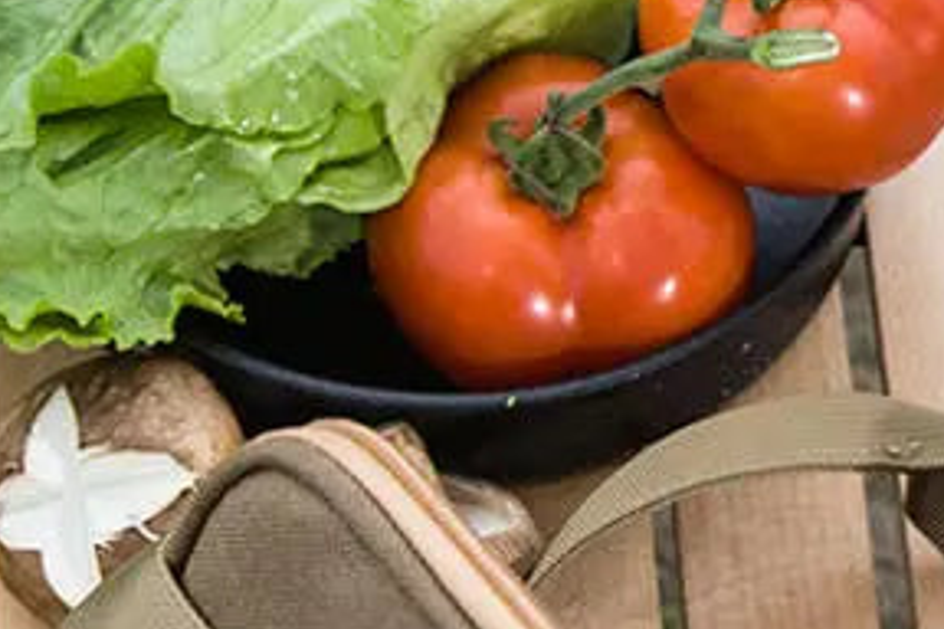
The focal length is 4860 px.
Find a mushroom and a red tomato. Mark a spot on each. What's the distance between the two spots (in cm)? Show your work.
Mushroom: pixel (96, 473), depth: about 88.9 cm
Red tomato: pixel (545, 260), depth: about 88.8 cm
Gap across the image: about 9.1 cm
Depth gap = 88.9 - 88.8 = 0.1 cm
Straight-line distance = sqrt(gap across the image^2 + depth gap^2) = sqrt(9.1^2 + 0.1^2) = 9.1 cm
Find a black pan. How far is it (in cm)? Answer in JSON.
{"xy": [581, 411], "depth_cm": 89.8}
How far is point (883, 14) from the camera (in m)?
0.894
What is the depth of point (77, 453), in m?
0.892
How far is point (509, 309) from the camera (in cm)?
89.1
